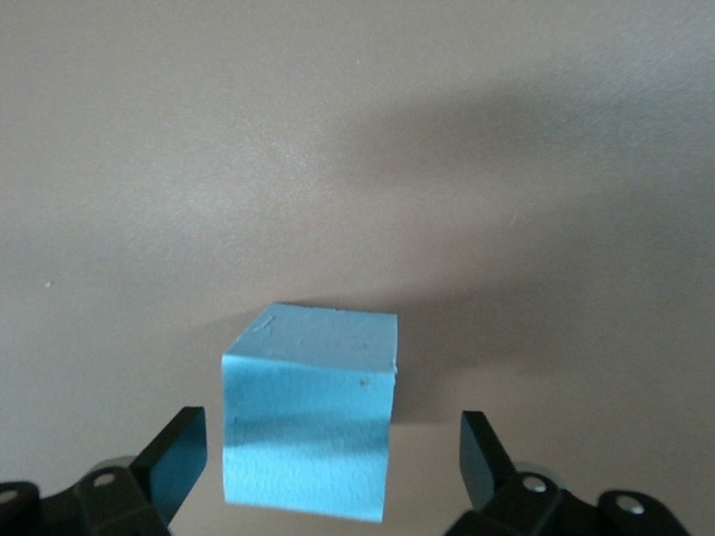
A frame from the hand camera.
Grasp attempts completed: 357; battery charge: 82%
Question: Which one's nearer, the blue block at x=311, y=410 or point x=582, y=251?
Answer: blue block at x=311, y=410

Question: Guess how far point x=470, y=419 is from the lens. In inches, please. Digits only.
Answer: 5.7

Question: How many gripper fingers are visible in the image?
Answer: Two gripper fingers are visible.

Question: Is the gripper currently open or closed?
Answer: It is open.

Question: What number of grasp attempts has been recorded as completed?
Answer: 357 grasp attempts

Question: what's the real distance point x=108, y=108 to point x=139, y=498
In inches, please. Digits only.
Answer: 6.3

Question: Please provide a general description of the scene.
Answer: A light blue block rests on a plain, greyish surface. Black gripper fingers fitted with screws extend into view from the lower corners, on either side of the block. Soft shadows fall across the surface, mainly towards the right.

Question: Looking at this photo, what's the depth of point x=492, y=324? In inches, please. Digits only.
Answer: 7.5

